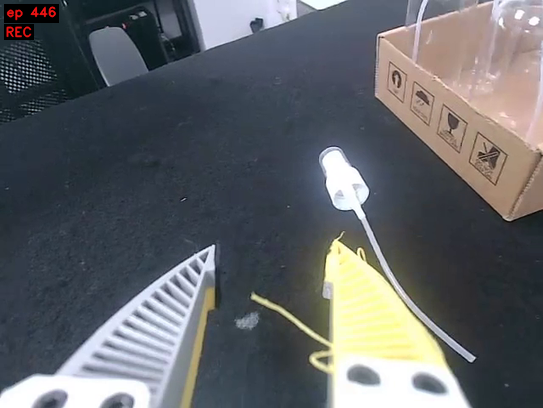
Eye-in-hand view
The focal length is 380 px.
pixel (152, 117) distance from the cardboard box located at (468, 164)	24.9 cm.
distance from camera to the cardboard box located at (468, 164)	22.2 cm.
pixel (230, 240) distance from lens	23.0 cm.
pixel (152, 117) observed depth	33.8 cm.
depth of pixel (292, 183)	25.3 cm.
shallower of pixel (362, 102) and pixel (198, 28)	Pixel (362, 102).
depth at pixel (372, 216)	22.7 cm.
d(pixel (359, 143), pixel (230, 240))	11.6 cm.
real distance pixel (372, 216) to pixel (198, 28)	146.6 cm.
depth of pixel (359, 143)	27.1 cm.
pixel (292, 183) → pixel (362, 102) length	10.2 cm.
